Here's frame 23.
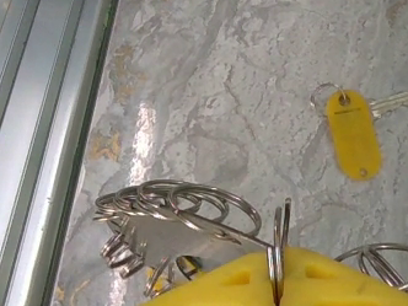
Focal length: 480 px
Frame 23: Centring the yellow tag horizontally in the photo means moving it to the left.
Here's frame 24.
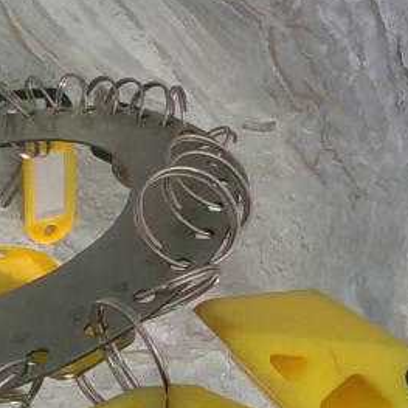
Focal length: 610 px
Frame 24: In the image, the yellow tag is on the left.
